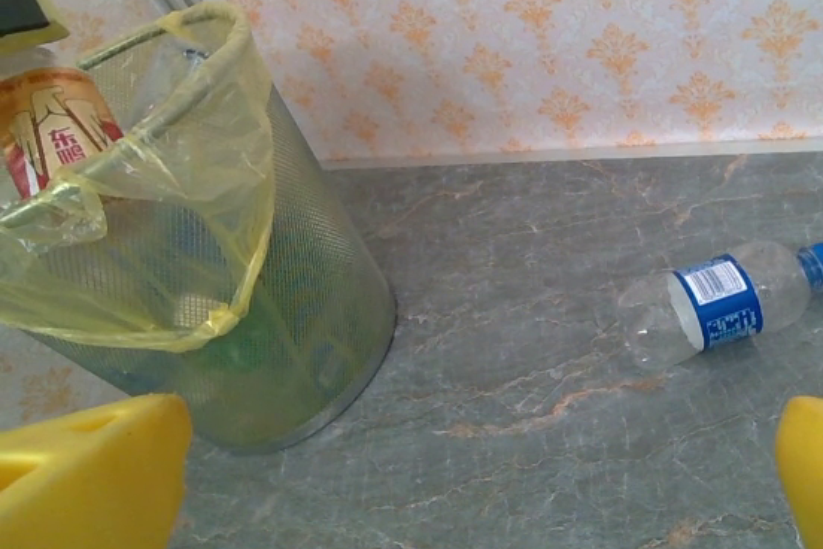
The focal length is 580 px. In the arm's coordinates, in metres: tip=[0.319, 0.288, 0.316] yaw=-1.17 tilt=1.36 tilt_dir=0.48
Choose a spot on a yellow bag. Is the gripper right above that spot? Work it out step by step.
Yellow bag: pixel (222, 151)
Where the gripper would land: below the picture
Gap right in the picture: about -0.170 m
Gap up in the picture: about 0.222 m
Picture right, in the arm's axes = (cos(yaw), sin(yaw)) = (cos(-1.17), sin(-1.17)) = (0.390, -0.921)
Picture up, in the arm's axes = (-sin(yaw), cos(yaw)) = (0.921, 0.390)
Move = gap right * picture right + gap up * picture up = -0.170 * (0.390, -0.921) + 0.222 * (0.921, 0.390) = (0.138, 0.243) m
Target = tip + move = (0.319, 0.288) + (0.138, 0.243) = (0.457, 0.531) m
Distance to move = sqrt(0.138^2 + 0.243^2) = 0.279 m
Lined up (within 0.02 m)? 0.279 >= 0.02, so no
